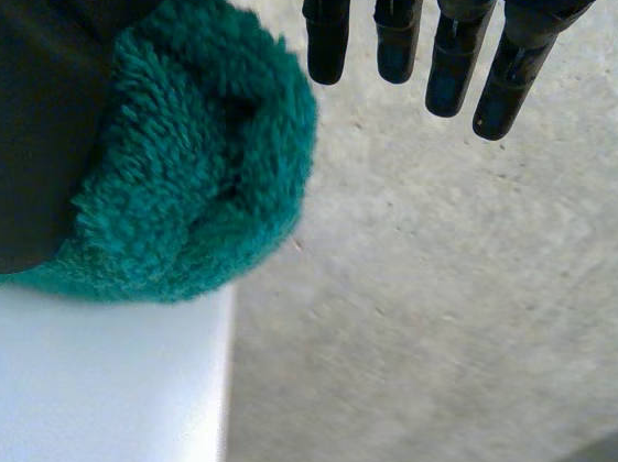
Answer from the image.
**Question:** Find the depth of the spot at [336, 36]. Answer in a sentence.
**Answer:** The camera is 0.143 m from the spot at [336, 36].

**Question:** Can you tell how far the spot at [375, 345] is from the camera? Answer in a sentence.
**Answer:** That's 0.681 m.

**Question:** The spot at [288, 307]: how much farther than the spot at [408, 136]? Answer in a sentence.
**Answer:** It's 0.097 m deeper.

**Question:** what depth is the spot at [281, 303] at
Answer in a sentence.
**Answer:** The depth is 0.628 m.

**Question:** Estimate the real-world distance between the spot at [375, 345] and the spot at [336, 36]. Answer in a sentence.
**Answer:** It comes to 0.599 m.

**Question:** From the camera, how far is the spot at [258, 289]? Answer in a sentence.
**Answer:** It's roughly 0.615 m from the lens.

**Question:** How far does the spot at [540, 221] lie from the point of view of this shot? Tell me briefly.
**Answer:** 0.607 m.

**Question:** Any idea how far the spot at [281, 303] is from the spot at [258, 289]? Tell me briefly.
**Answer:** About 0.040 m, straight-line.

